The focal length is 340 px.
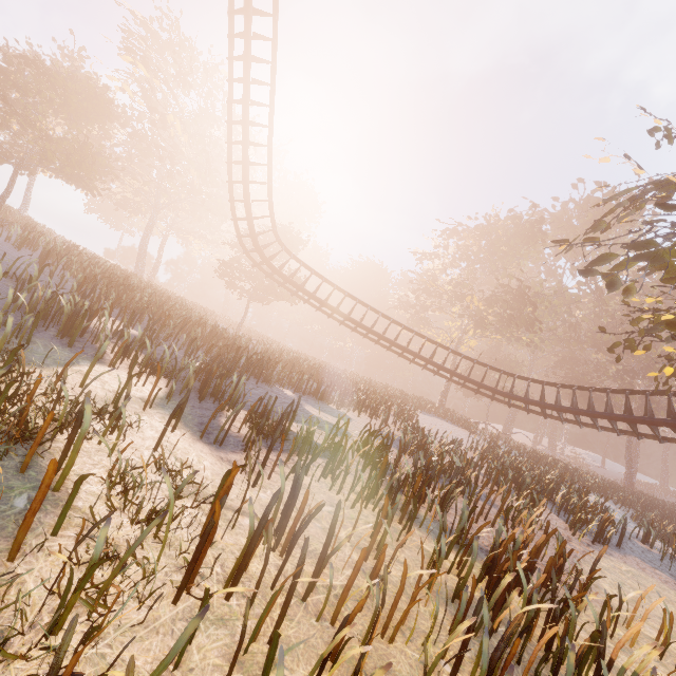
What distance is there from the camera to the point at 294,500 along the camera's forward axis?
457 centimetres

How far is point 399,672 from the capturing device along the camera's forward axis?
3.60 m

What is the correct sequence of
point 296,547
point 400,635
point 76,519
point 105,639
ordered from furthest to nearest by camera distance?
point 296,547
point 400,635
point 76,519
point 105,639

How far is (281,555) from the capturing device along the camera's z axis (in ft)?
14.7

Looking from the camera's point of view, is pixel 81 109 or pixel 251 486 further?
pixel 81 109

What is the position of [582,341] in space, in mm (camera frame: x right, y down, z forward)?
(33549, 507, 46375)

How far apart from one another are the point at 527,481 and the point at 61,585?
1450cm

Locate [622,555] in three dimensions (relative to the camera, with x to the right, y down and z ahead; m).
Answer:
(9.96, 7.60, 11.83)

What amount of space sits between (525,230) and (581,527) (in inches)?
1349

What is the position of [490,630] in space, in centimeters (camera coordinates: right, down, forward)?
(211, 404, 467)

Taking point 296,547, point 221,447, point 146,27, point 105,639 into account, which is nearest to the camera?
point 105,639

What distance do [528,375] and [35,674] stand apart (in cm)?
6049

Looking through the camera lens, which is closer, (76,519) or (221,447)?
(76,519)

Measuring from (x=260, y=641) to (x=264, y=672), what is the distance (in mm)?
704

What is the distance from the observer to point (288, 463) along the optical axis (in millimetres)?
7500

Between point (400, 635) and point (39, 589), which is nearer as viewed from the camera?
point (39, 589)

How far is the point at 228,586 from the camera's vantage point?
146 inches

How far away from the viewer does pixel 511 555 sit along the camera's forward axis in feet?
16.6

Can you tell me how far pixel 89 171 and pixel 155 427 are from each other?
26.4m

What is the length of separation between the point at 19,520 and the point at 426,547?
6.20m

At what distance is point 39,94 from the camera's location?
2197 cm

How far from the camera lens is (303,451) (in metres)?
7.09

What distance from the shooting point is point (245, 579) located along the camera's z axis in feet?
12.8
